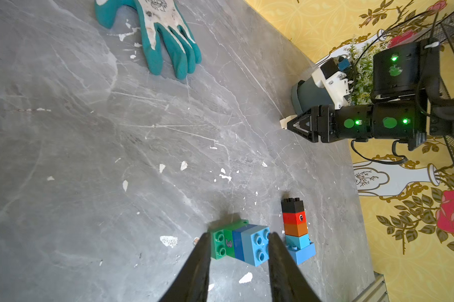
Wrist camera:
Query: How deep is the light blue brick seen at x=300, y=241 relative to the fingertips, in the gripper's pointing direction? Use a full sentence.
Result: The forward offset of the light blue brick seen at x=300, y=241 from the gripper's fingertips along the approach axis is 14.0 centimeters.
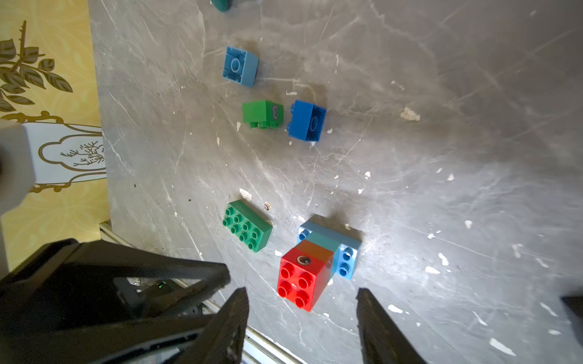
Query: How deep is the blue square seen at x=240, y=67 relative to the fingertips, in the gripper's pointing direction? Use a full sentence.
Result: The forward offset of the blue square seen at x=240, y=67 from the gripper's fingertips along the approach axis is 19.0 centimeters.
